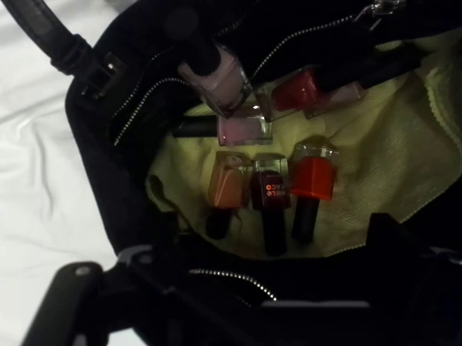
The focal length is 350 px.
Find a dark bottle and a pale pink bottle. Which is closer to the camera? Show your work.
Dark bottle: pixel (269, 185), depth ~ 29.8 cm
Pale pink bottle: pixel (211, 70), depth ~ 18.9 cm
Depths: 18.9 < 29.8
Answer: pale pink bottle
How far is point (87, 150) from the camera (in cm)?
17.8
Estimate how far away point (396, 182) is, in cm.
24.9
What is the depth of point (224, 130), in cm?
27.3
